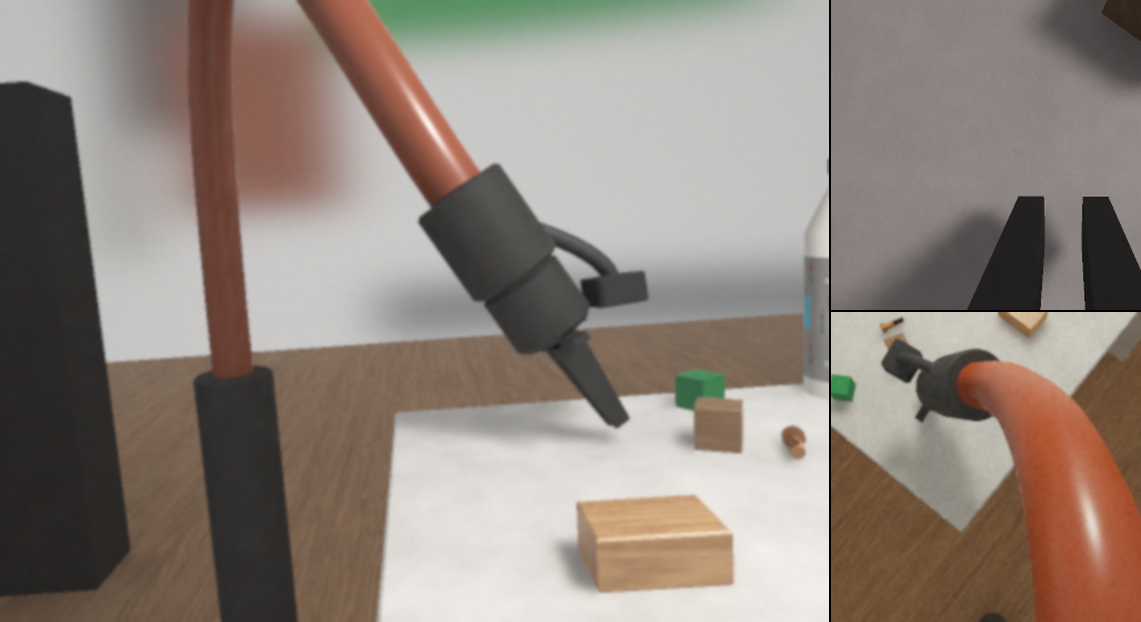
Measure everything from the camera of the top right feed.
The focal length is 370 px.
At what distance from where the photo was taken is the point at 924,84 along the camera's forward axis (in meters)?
0.108

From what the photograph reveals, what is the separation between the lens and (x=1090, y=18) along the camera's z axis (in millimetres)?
105

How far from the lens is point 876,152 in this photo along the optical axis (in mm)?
107

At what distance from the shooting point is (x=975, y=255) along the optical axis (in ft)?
0.332

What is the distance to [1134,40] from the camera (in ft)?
0.339

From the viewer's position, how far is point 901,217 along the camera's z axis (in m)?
0.104

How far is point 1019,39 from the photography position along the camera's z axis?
10.7 cm
